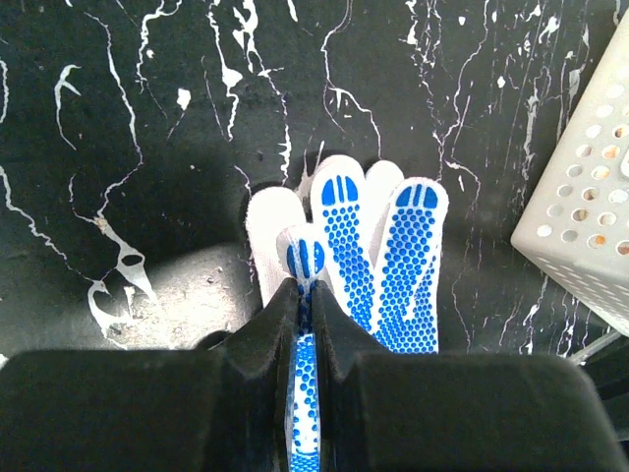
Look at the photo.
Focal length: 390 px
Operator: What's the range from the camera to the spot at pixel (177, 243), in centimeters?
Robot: 15.9
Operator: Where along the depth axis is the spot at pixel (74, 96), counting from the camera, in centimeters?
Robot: 13.0
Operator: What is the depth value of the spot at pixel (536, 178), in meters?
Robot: 0.273
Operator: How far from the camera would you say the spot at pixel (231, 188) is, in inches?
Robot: 6.5
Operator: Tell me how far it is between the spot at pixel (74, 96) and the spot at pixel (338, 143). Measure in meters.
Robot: 0.110
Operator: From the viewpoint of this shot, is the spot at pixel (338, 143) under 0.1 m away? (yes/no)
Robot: No.
